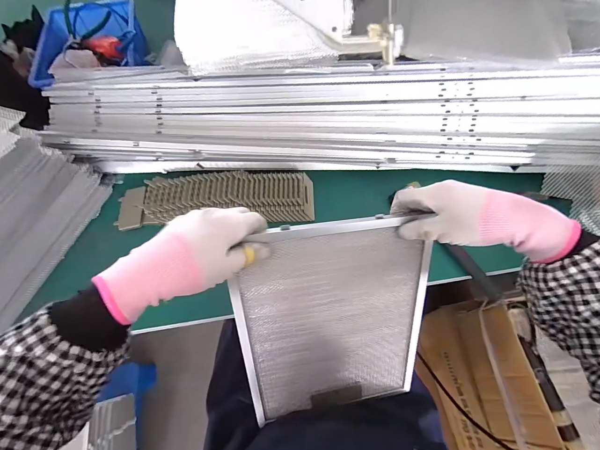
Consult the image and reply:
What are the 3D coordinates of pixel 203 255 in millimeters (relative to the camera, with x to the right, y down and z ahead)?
(-86, 27, 263)

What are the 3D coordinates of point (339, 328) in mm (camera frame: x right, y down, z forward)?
(57, 148, 422)

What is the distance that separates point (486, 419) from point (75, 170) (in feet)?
3.04

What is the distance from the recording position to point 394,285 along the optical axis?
406mm

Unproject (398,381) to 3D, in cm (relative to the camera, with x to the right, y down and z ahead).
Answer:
(16.7, 26.5, 49.8)

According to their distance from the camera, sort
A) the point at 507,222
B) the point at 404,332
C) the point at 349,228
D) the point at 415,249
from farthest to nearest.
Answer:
the point at 404,332, the point at 415,249, the point at 349,228, the point at 507,222

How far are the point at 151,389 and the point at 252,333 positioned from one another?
102.1 centimetres

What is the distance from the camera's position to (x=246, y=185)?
1.769ft

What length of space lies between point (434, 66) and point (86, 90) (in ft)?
2.05

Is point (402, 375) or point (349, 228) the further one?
point (402, 375)

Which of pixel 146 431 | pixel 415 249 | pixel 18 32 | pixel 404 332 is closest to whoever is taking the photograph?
pixel 415 249

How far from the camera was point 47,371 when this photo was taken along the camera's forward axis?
0.701ft

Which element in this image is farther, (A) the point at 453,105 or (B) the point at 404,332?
(A) the point at 453,105

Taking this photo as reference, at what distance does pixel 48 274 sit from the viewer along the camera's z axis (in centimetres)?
51.0

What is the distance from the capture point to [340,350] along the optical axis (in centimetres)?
44.4

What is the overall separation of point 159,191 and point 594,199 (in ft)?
2.56

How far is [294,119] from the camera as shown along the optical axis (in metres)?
0.57

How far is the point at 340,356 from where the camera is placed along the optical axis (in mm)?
452

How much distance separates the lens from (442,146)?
535mm

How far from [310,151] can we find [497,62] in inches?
14.55

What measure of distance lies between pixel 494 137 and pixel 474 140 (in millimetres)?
46

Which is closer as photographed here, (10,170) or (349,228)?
(349,228)

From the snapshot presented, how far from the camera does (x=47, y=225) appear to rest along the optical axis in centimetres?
48.9
